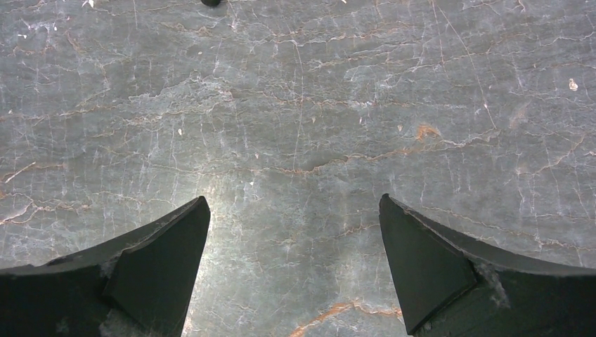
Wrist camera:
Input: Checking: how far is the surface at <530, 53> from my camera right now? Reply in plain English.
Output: The depth of the surface at <530, 53> is 25.2 centimetres.
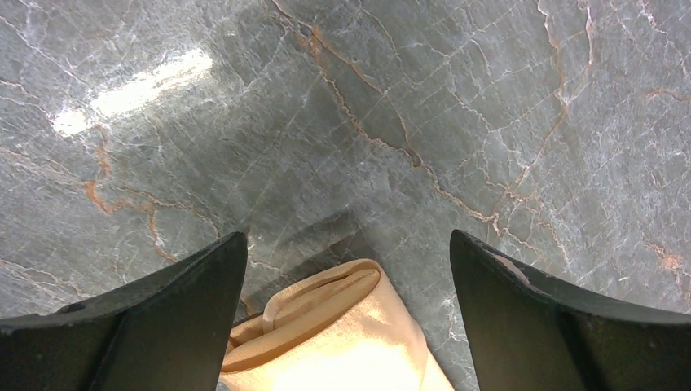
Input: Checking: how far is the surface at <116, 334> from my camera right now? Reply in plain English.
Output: The depth of the surface at <116, 334> is 6.7 centimetres.
